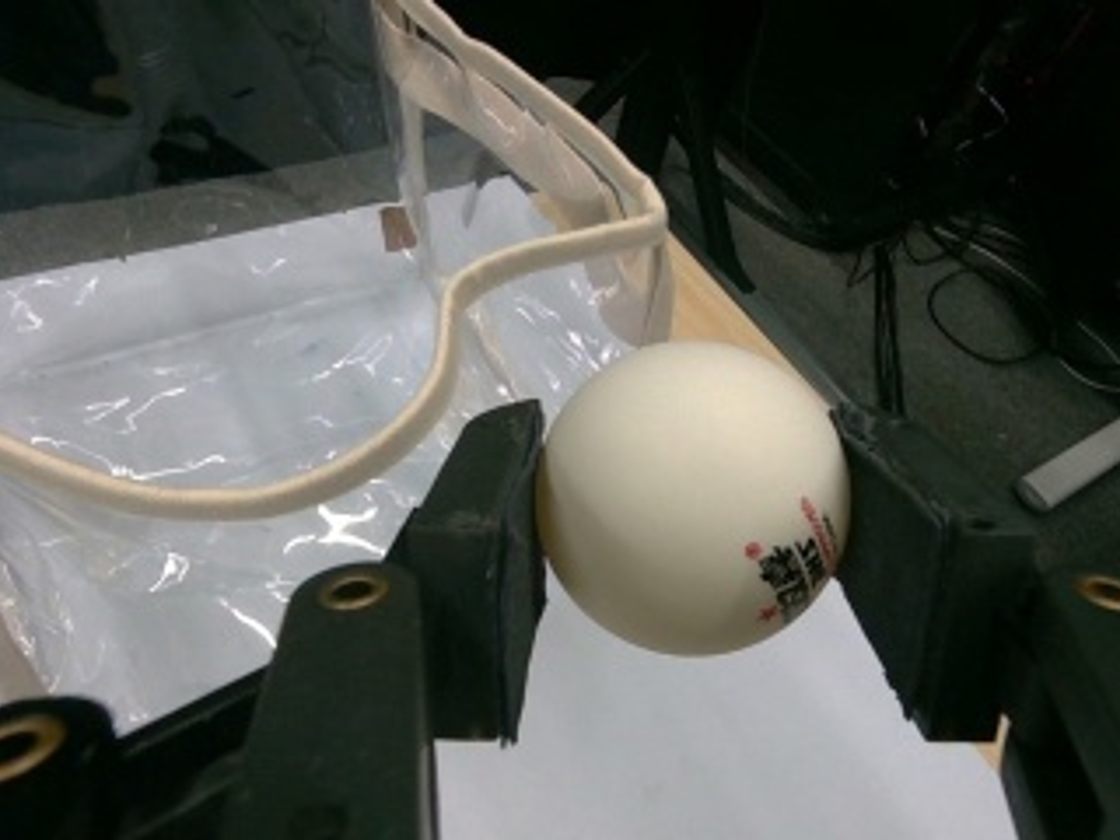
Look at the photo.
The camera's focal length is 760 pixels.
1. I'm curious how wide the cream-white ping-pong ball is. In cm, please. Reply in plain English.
Width-wise, the cream-white ping-pong ball comes in at 3.5 cm.
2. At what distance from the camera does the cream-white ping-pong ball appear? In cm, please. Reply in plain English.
From the lens, the cream-white ping-pong ball is about 8.0 cm away.
